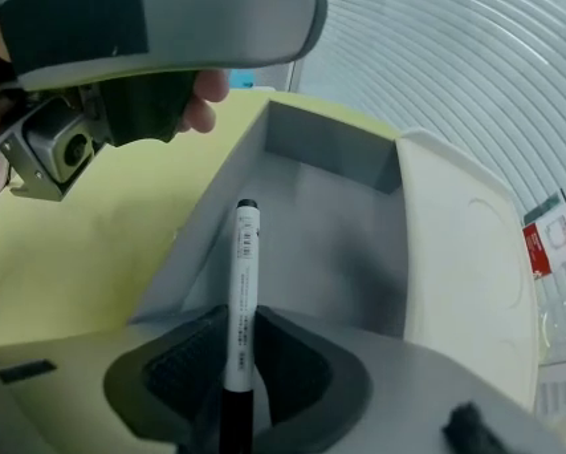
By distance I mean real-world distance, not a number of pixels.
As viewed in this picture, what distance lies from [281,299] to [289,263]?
0.029 meters

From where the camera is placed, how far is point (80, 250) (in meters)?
0.126

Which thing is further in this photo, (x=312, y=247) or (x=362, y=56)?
(x=362, y=56)

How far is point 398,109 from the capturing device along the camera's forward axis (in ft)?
1.365

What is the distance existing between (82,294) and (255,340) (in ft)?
0.491

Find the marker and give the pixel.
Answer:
(241, 294)

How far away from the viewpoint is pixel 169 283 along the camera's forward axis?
0.326 feet

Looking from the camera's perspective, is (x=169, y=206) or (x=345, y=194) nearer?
(x=169, y=206)

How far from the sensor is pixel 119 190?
0.163m

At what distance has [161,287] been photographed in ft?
0.298

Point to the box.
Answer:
(324, 142)

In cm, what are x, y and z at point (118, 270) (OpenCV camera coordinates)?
(-13.5, 4.0, 13.1)

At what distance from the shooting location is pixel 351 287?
0.163 meters

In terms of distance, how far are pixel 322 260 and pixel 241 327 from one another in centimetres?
9.0

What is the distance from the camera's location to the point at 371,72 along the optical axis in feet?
1.439

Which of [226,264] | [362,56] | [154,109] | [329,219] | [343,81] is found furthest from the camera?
[343,81]

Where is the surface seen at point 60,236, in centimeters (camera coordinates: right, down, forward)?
(-21.6, 1.6, 12.3)

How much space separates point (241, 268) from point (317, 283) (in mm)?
73

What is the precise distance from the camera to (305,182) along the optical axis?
0.198 metres
